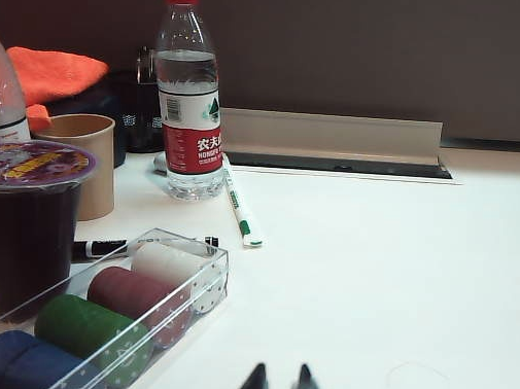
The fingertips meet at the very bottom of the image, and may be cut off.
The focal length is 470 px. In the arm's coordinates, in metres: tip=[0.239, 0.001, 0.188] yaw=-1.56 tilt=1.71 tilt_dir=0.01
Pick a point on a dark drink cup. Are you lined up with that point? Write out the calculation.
Dark drink cup: at (30, 224)
Where the gripper would land if it went straight down: below the picture
Error right in the picture: about -0.185 m
Error up in the picture: about 0.203 m
Picture right, in the arm's axes = (cos(yaw), sin(yaw)) = (cos(-1.56), sin(-1.56)) = (0.011, -1.000)
Picture up, in the arm's axes = (-sin(yaw), cos(yaw)) = (1.000, 0.011)
Move = error right * picture right + error up * picture up = -0.185 * (0.011, -1.000) + 0.203 * (1.000, 0.011) = (0.201, 0.187) m
Goal = tip + move = (0.239, 0.001) + (0.201, 0.187) = (0.440, 0.188) m
Distance to move = sqrt(0.201^2 + 0.187^2) = 0.275 m
Lined up (within 0.02 m)? 0.275 >= 0.02, so no
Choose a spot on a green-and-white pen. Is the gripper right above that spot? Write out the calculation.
Green-and-white pen: at (239, 214)
Where the gripper would land if it went straight down: below the picture
Error right in the picture: about -0.085 m
Error up in the picture: about 0.387 m
Picture right, in the arm's axes = (cos(yaw), sin(yaw)) = (cos(-1.56), sin(-1.56)) = (0.011, -1.000)
Picture up, in the arm's axes = (-sin(yaw), cos(yaw)) = (1.000, 0.011)
Move = error right * picture right + error up * picture up = -0.085 * (0.011, -1.000) + 0.387 * (1.000, 0.011) = (0.386, 0.089) m
Goal = tip + move = (0.239, 0.001) + (0.386, 0.089) = (0.625, 0.090) m
Distance to move = sqrt(0.386^2 + 0.089^2) = 0.396 m
Lined up (within 0.02 m)? 0.396 >= 0.02, so no
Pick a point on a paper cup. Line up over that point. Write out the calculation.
Paper cup: at (88, 160)
Where the gripper would land if it went straight down: below the picture
Error right in the picture: about -0.164 m
Error up in the picture: about 0.250 m
Picture right, in the arm's axes = (cos(yaw), sin(yaw)) = (cos(-1.56), sin(-1.56)) = (0.011, -1.000)
Picture up, in the arm's axes = (-sin(yaw), cos(yaw)) = (1.000, 0.011)
Move = error right * picture right + error up * picture up = -0.164 * (0.011, -1.000) + 0.250 * (1.000, 0.011) = (0.248, 0.167) m
Goal = tip + move = (0.239, 0.001) + (0.248, 0.167) = (0.487, 0.168) m
Distance to move = sqrt(0.248^2 + 0.167^2) = 0.299 m
Lined up to begin with (within 0.02 m)? 0.299 >= 0.02, so no
